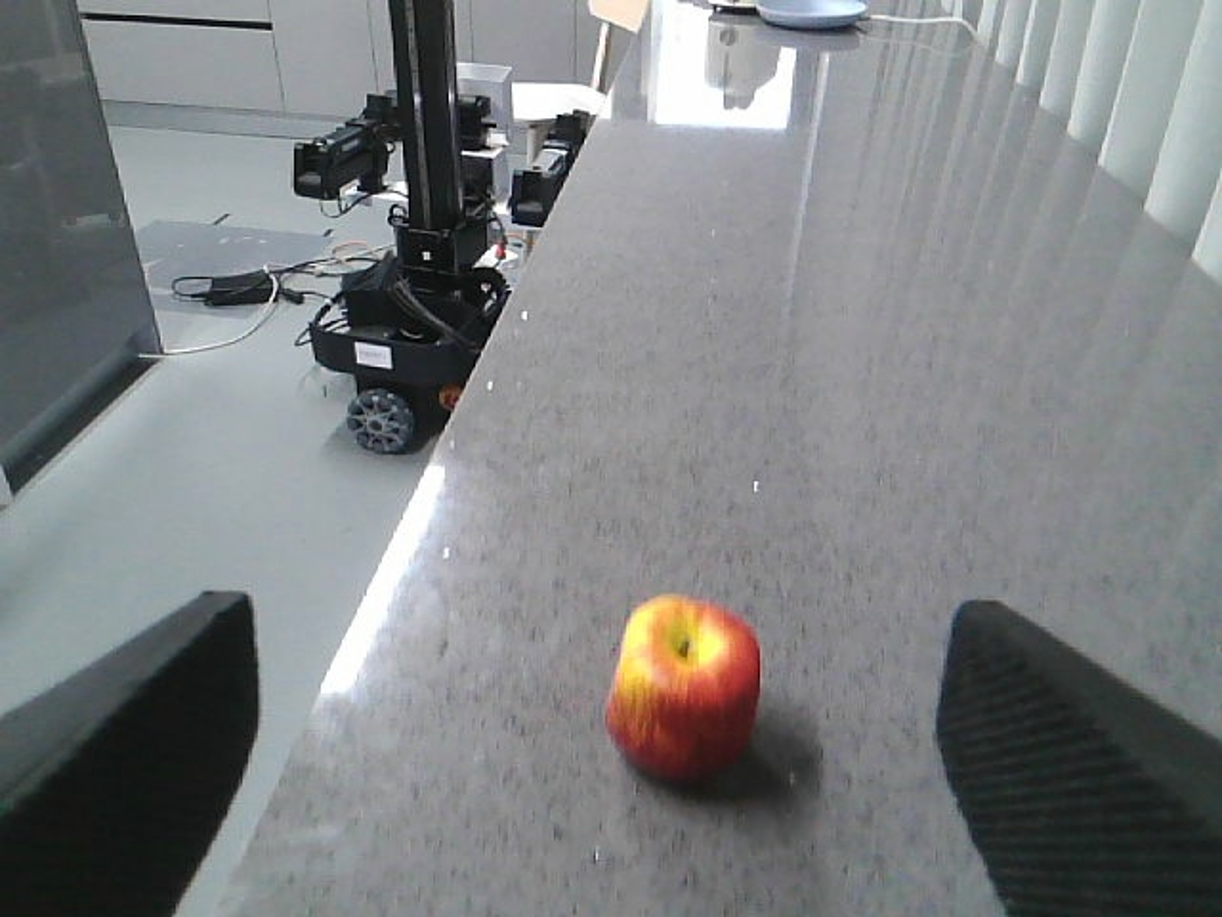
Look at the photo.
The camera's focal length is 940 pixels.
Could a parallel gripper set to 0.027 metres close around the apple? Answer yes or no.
No
